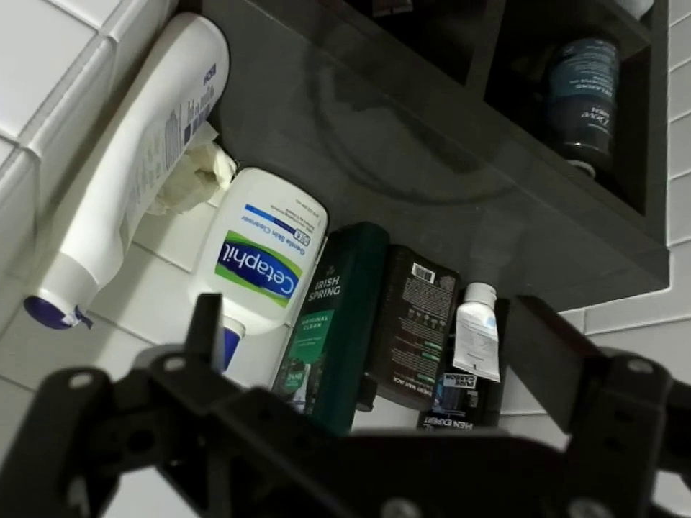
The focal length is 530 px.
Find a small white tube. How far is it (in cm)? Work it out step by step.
Position in the image: (476, 332)
Endpoints: (472, 283), (476, 376)
Apparent size = sqrt((476 - 472)**2 + (376 - 283)**2) = 93 px
Real size ~ 8.9 cm
Distance from the camera = focal length * real size / apparent size = 530 * 8.9 / 93 = 50.7 cm
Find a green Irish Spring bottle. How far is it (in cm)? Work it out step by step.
Position in the image: (340, 309)
Endpoints: (300, 313), (370, 333)
Apparent size = sqrt((370 - 300)**2 + (333 - 313)**2) = 73 px
Real size ~ 6.5 cm
Distance from the camera = focal length * real size / apparent size = 530 * 6.5 / 73 = 47.2 cm
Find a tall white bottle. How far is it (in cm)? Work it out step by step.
Position in the image: (154, 143)
Endpoints: (42, 324), (217, 28)
Apparent size = sqrt((217 - 42)**2 + (324 - 28)**2) = 344 px
Real size ~ 21.8 cm
Distance from the camera = focal length * real size / apparent size = 530 * 21.8 / 344 = 33.6 cm
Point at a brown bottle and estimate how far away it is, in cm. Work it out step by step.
Position in the image: (417, 324)
Endpoints: (397, 403), (425, 260)
Apparent size = sqrt((425 - 397)**2 + (403 - 260)**2) = 146 px
Real size ~ 13.7 cm
Distance from the camera = focal length * real size / apparent size = 530 * 13.7 / 146 = 49.7 cm
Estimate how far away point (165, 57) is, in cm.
32.4
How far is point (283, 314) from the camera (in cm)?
44.2
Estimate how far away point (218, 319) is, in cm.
14.1
